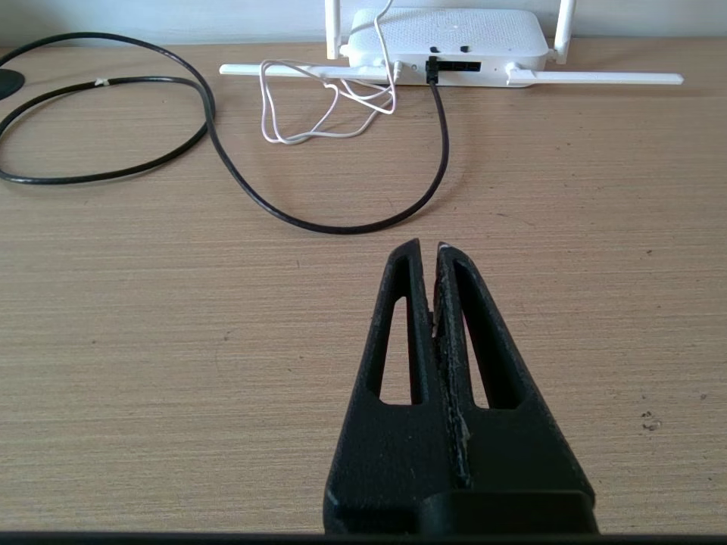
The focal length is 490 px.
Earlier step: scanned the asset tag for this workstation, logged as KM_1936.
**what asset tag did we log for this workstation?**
The logged asset tag is KM_1936.

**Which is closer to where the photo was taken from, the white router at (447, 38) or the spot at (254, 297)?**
the spot at (254, 297)

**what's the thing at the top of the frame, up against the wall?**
a white router with antennas

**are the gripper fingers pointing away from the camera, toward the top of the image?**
yes, they are

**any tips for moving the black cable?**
grip it mid-length and don't tug on the plug

